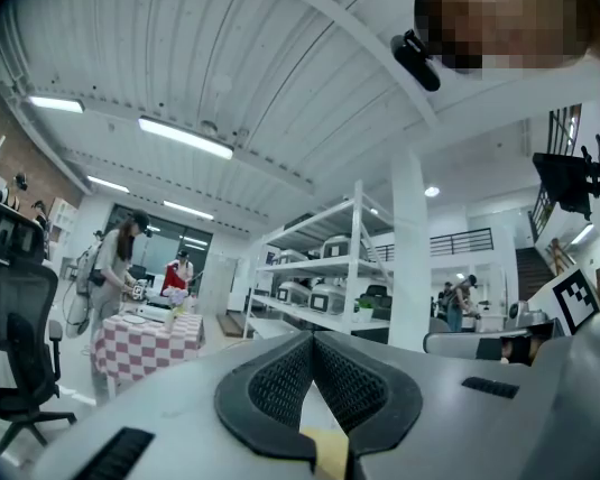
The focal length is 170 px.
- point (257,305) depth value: 16.9 feet.
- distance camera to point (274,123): 5.8 feet.
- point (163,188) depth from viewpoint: 10.4 feet.
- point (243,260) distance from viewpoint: 16.8 feet.
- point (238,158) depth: 7.0 feet.
